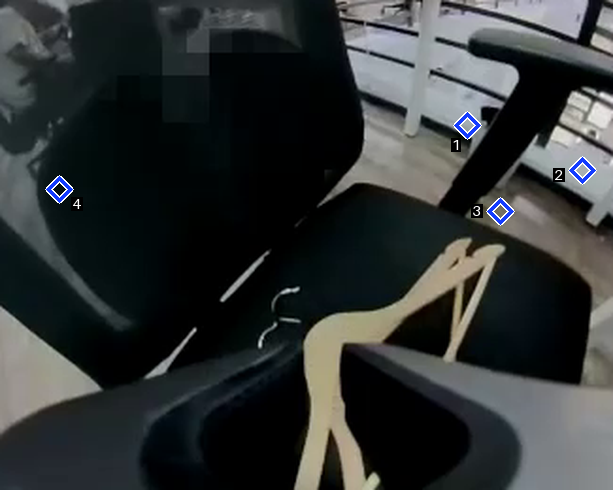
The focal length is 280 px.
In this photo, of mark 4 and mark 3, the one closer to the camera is mark 4.
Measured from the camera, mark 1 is 1.177 metres away.
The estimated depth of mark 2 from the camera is 0.912 metres.
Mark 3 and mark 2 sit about 0.489 metres from each other.
